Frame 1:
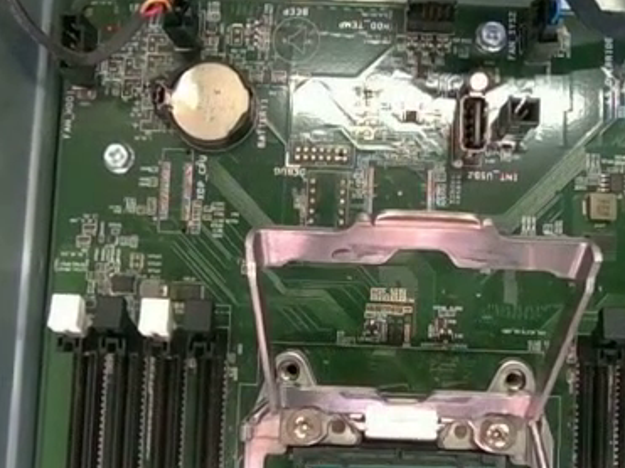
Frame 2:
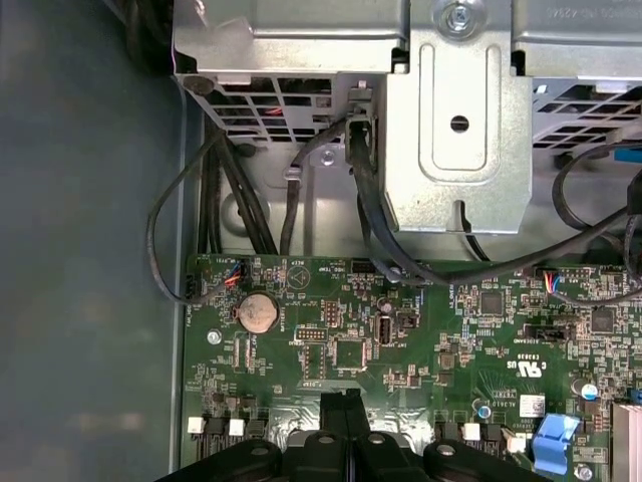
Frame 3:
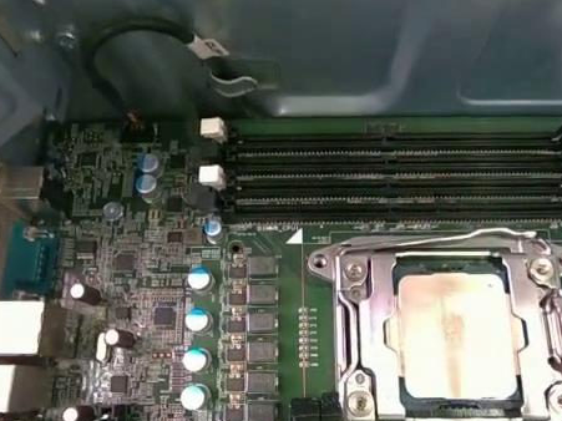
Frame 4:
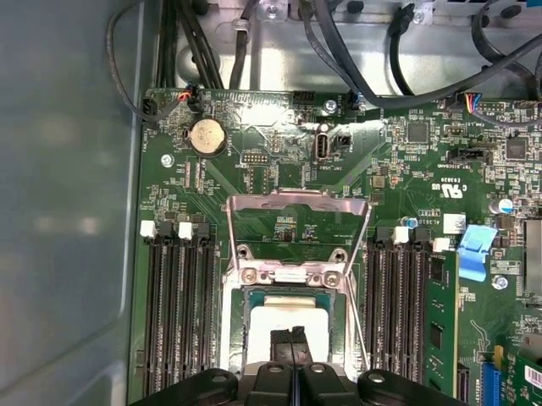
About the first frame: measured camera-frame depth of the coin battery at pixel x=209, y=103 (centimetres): 17
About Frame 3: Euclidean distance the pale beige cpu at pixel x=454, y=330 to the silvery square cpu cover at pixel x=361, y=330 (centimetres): 3
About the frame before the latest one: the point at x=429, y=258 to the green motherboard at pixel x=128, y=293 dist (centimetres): 11
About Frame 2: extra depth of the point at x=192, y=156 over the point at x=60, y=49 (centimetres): 10
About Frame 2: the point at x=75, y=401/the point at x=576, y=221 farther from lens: point at x=576, y=221
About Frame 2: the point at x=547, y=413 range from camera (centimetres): 21
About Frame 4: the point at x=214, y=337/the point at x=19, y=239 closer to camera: point at x=19, y=239
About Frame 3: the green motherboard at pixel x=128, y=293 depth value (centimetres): 19
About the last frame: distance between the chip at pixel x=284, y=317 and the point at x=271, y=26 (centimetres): 18
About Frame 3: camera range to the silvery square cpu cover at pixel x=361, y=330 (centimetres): 17
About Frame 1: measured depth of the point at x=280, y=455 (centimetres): 16
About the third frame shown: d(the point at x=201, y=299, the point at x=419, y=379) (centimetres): 8
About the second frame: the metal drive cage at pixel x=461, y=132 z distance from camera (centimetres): 13
